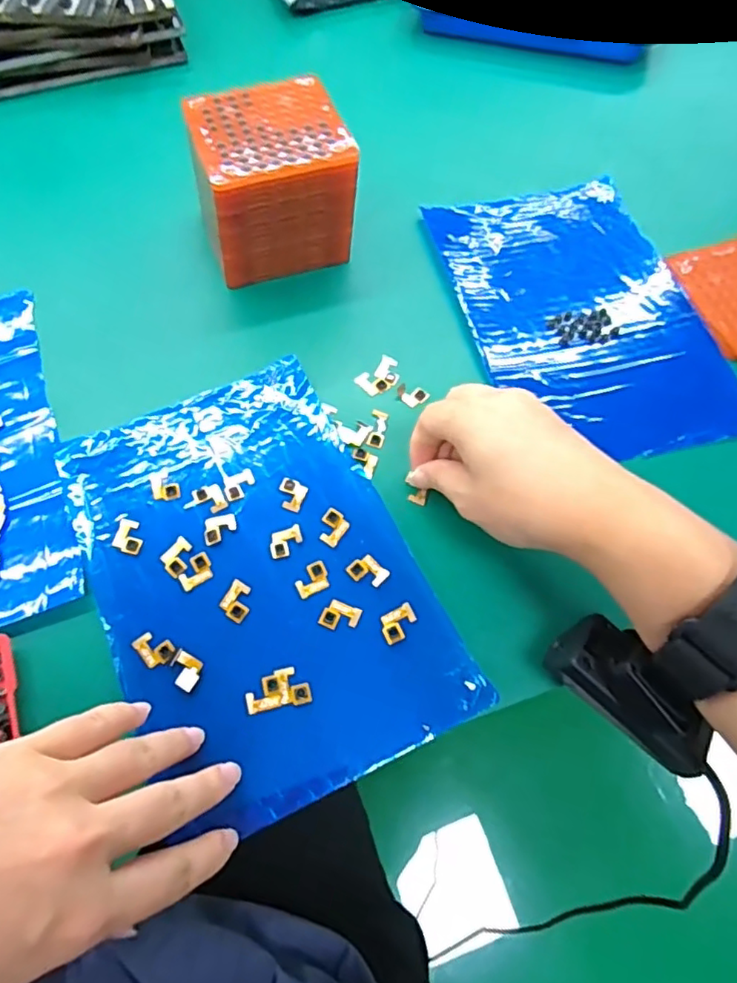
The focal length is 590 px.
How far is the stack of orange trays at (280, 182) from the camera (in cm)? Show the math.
Edges: (260, 83), (298, 273)
Real size ≈ 12.8 cm
Size in pixels = √((298 − 260)² + (273 − 83)²) = 194 px
Depth = focal length × real size / size in pixels = 590 × 12.8 / 194 = 38.9 cm
